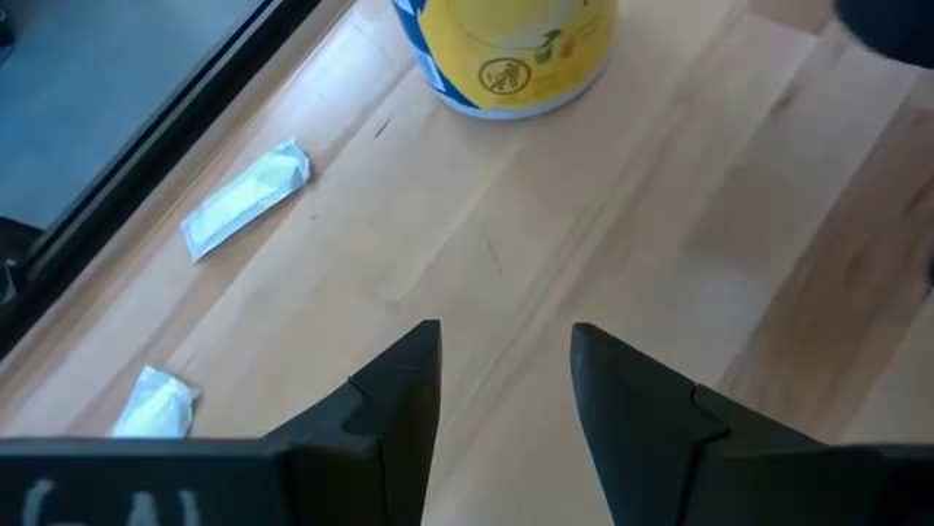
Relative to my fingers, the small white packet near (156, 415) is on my left.
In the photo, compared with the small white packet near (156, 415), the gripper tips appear higher.
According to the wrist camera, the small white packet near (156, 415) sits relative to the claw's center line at 99 millimetres down.
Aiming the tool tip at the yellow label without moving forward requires 9 millimetres to the right and 74 millimetres up.
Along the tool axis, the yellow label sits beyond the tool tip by 123 millimetres.
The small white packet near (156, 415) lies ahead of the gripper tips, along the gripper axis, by 105 millimetres.
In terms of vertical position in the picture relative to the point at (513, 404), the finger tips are further up.
